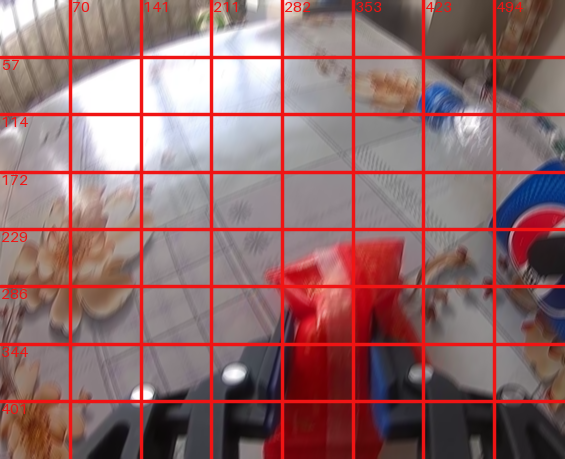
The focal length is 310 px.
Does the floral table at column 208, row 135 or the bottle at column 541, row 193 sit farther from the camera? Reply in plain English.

Looks like the floral table.

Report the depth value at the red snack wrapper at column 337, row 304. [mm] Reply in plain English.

The red snack wrapper at column 337, row 304 sits about 98 mm away.

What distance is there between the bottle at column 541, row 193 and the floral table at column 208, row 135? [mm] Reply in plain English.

I get 227 mm.

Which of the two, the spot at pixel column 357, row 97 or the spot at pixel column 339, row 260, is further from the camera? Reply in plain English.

Looks like the spot at pixel column 357, row 97.

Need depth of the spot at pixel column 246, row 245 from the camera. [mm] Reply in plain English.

Somewhere near 169 mm.

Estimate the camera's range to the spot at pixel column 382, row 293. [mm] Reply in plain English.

Close to 106 mm.

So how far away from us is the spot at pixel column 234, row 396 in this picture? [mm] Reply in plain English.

About 72 mm.

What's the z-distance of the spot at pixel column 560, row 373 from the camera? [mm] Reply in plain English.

About 104 mm.

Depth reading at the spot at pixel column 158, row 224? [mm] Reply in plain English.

About 181 mm from the camera.

